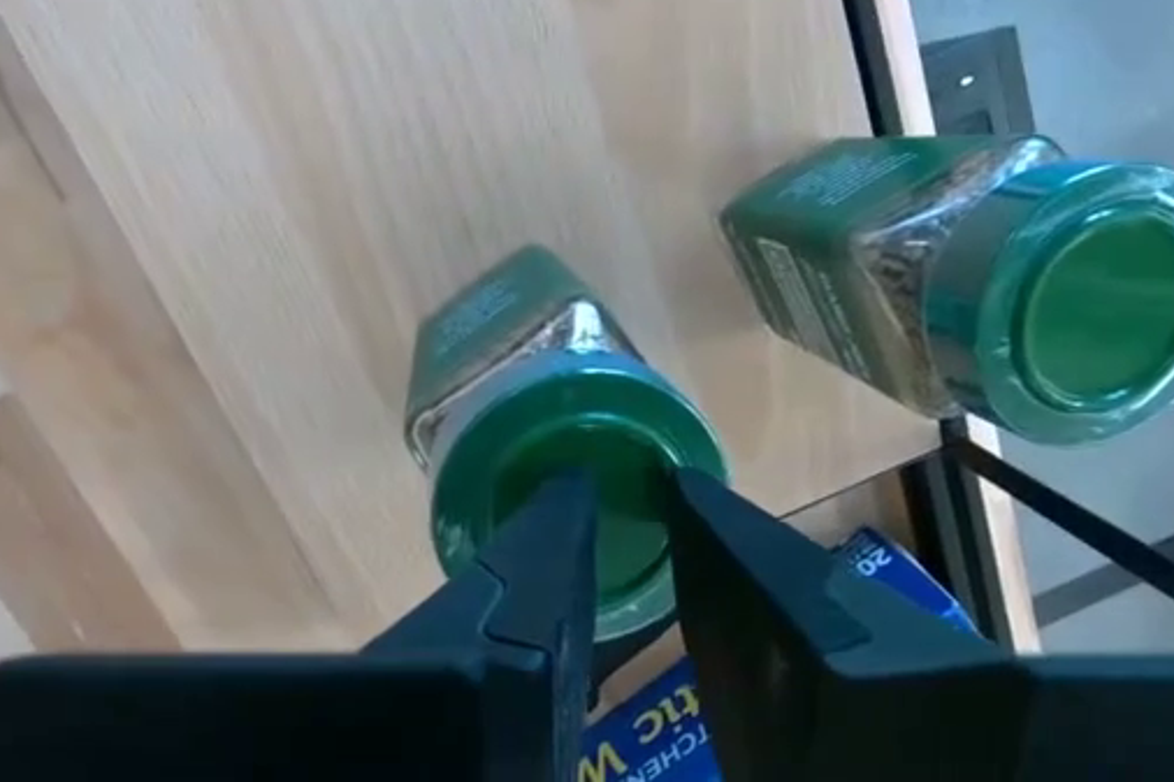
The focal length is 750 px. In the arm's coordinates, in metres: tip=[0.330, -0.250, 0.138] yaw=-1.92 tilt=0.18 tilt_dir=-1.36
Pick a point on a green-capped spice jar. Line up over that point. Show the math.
Green-capped spice jar: at (541, 400)
Going straight down, the gripper lands at: (636, 494)
Error right in the picture: about -0.014 m
Error up in the picture: about 0.015 m
Picture right, in the arm's axes = (cos(yaw), sin(yaw)) = (cos(-1.92), sin(-1.92)) = (-0.342, -0.940)
Picture up, in the arm's axes = (-sin(yaw), cos(yaw)) = (0.940, -0.342)
Move = error right * picture right + error up * picture up = -0.014 * (-0.342, -0.940) + 0.015 * (0.940, -0.342) = (0.019, 0.008) m
Target = tip + move = (0.330, -0.250) + (0.019, 0.008) = (0.349, -0.242) m
Distance to move = sqrt(0.019^2 + 0.008^2) = 0.021 m
Lined up before the move (within 0.02 m)? 0.021 >= 0.02, so no
